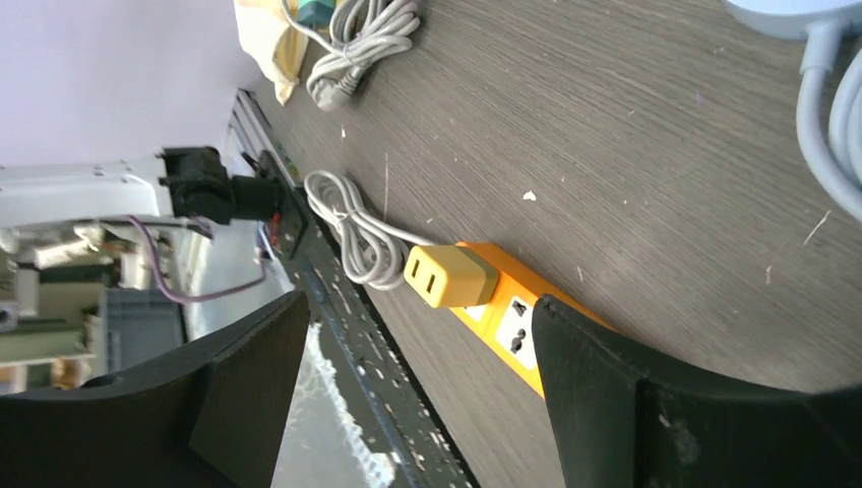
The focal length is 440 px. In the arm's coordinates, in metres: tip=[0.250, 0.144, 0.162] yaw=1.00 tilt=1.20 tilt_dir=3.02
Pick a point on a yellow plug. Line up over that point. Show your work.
Yellow plug: pixel (450, 275)
Going straight down, the gripper lands at: (620, 301)
Gap right in the image: about -0.065 m
Gap up in the image: about 0.016 m
Image right, in the arm's axes = (cos(yaw), sin(yaw)) = (cos(1.00), sin(1.00)) = (0.540, 0.841)
Image up, in the arm's axes = (-sin(yaw), cos(yaw)) = (-0.841, 0.540)
Move = gap right * image right + gap up * image up = -0.065 * (0.540, 0.841) + 0.016 * (-0.841, 0.540) = (-0.049, -0.046) m
Goal = tip + move = (0.250, 0.144) + (-0.049, -0.046) = (0.201, 0.098) m
Length of the move = sqrt((-0.049)^2 + (-0.046)^2) = 0.067 m
Already lined up (within 0.02 m)? 0.067 >= 0.02, so no
